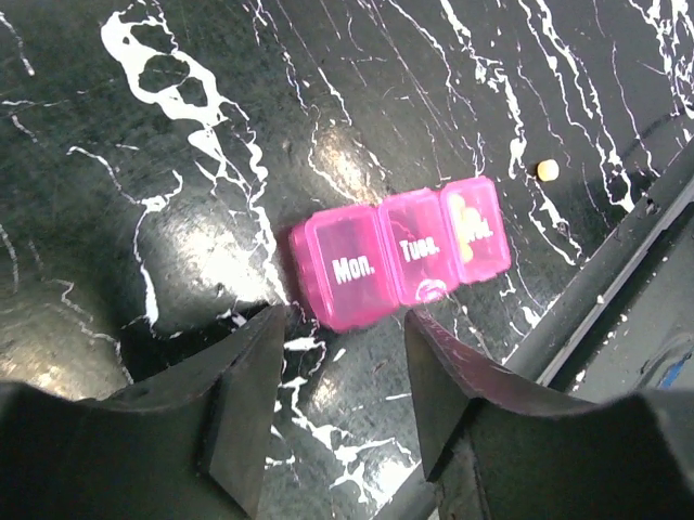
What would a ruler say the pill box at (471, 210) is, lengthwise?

The span of the pill box at (471, 210) along its longest direction is 4.0 centimetres.

